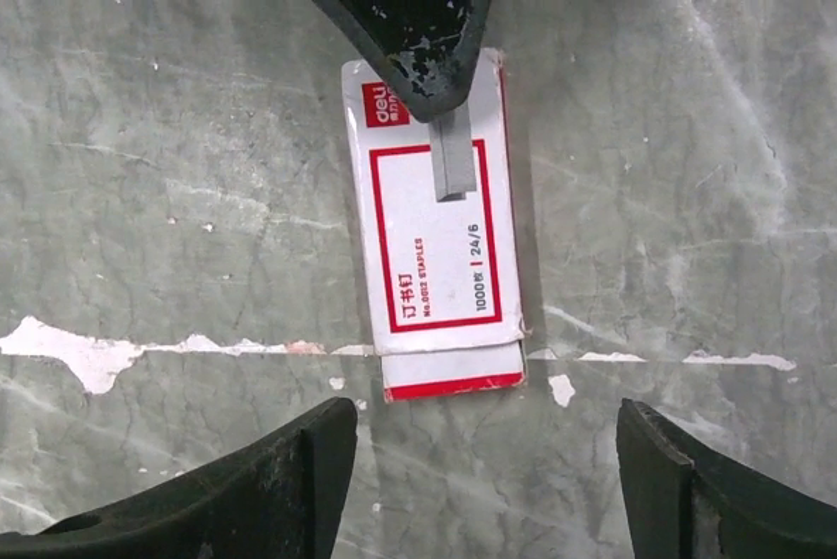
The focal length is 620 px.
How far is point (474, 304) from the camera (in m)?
0.153
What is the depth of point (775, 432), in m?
0.169
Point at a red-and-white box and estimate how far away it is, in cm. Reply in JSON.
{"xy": [441, 265], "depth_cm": 15.0}
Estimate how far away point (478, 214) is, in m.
0.149
